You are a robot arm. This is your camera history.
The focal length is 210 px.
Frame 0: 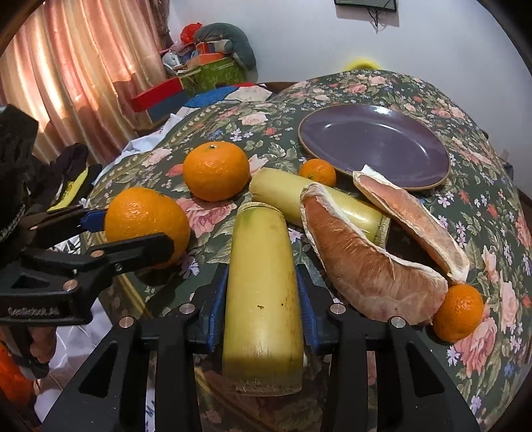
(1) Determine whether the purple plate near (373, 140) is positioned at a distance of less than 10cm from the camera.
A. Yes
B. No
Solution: B.
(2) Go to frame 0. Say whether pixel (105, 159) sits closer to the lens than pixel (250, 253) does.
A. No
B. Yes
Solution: A.
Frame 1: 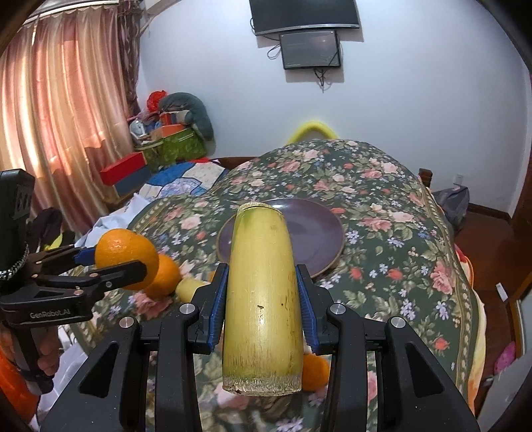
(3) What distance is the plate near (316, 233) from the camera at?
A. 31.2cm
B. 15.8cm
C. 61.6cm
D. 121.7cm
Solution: A.
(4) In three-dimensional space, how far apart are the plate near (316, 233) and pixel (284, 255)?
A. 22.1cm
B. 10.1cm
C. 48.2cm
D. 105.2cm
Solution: A.
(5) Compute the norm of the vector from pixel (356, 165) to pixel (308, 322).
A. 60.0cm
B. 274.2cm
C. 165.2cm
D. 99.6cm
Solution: A.
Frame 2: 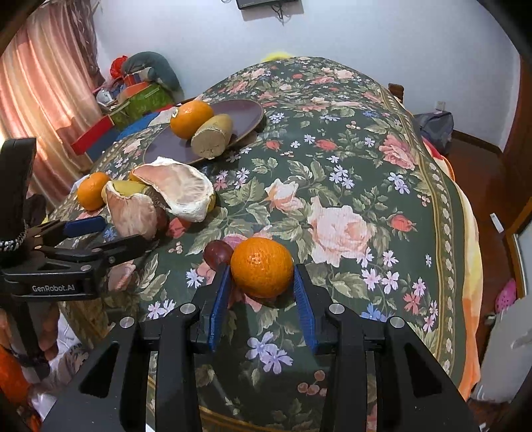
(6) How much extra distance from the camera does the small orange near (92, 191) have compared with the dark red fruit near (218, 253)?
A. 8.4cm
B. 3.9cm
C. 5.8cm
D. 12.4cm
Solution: A.
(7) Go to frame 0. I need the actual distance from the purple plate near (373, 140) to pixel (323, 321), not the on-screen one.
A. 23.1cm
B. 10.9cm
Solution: A.
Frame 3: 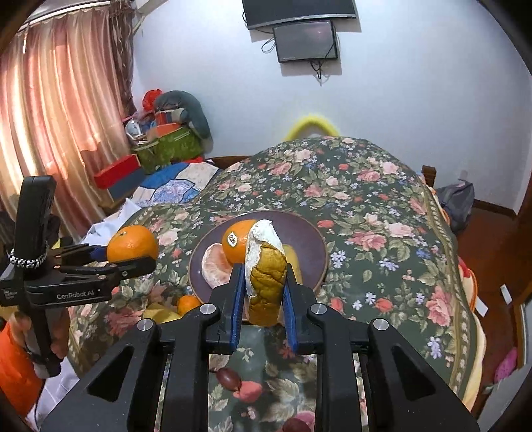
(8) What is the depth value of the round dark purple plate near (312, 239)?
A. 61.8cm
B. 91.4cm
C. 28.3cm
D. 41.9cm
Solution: C.
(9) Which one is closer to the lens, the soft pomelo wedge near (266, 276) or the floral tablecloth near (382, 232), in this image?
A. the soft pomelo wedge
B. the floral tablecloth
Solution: A.
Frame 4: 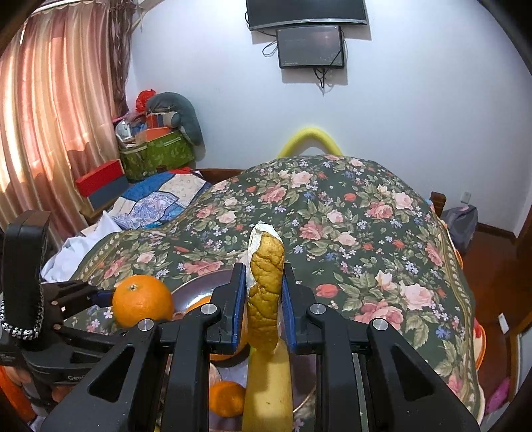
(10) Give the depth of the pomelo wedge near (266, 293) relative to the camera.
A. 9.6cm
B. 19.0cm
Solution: A.
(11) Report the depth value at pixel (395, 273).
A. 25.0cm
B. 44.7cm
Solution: A.
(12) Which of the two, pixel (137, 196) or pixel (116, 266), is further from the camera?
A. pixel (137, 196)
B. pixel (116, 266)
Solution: A.
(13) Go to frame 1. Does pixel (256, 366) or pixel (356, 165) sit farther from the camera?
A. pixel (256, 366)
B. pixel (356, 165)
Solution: B.
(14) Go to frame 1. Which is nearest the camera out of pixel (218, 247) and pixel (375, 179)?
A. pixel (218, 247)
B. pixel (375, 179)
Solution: A.
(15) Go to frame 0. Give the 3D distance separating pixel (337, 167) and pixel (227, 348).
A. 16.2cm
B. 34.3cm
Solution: A.
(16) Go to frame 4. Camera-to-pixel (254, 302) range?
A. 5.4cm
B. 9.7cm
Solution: B.
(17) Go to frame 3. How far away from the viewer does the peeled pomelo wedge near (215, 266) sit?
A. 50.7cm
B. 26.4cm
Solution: B.
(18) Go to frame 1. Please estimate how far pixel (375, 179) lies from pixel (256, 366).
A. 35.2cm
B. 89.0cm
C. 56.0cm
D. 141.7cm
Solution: C.
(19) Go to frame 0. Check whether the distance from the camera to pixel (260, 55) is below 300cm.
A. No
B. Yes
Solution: B.
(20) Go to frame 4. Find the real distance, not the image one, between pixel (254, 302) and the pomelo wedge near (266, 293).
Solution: 0.8cm
